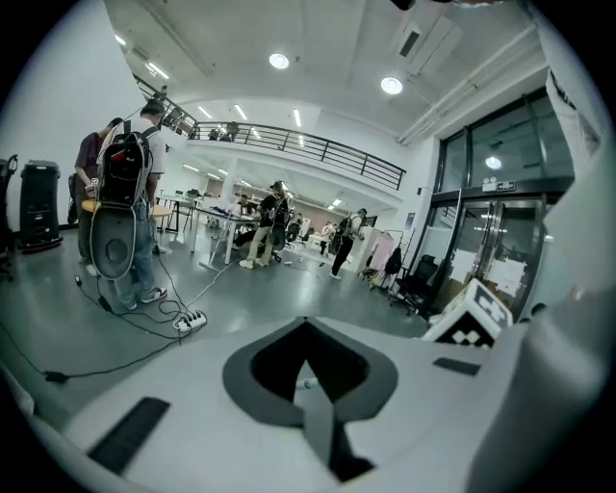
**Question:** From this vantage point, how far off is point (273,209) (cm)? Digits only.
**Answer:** 242.8

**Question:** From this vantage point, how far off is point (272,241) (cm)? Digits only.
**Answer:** 267.6

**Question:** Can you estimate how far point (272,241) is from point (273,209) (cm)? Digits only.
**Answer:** 60.0

